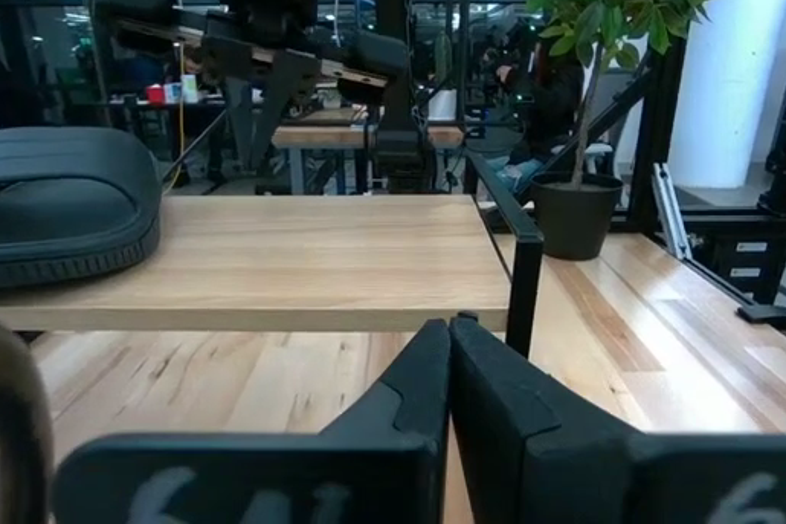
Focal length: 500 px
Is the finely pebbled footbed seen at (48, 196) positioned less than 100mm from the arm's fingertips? No
